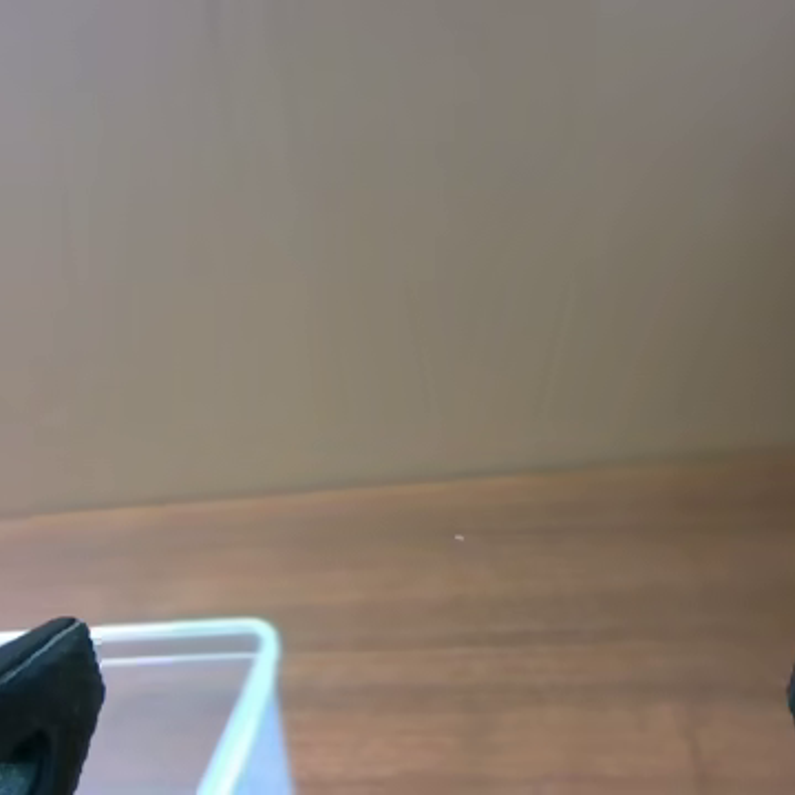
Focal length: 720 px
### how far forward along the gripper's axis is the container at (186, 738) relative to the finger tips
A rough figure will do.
Close to 16cm.

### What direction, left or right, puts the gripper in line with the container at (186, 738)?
Left.

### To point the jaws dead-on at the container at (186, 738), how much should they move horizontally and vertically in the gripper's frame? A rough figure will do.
Go 12cm to the left and 21cm down.

